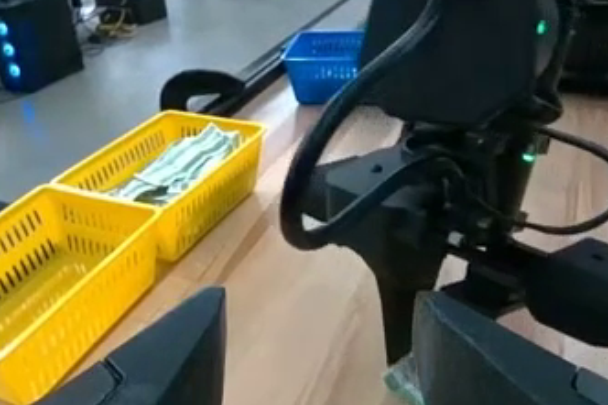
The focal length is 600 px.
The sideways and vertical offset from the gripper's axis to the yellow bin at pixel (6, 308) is 20 centimetres left and 14 centimetres down.
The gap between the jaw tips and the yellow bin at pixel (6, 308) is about 37 centimetres.
